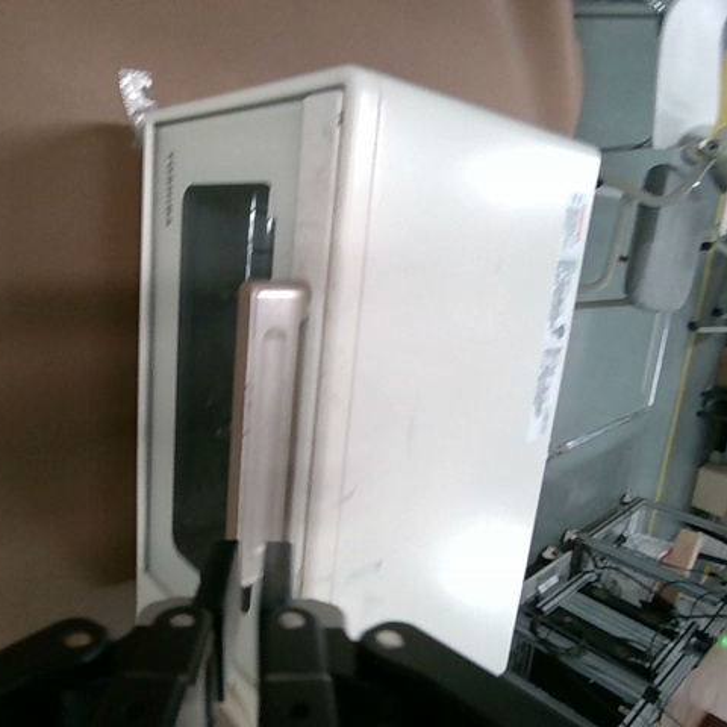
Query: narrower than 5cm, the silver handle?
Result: yes
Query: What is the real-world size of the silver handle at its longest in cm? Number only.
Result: 12.8
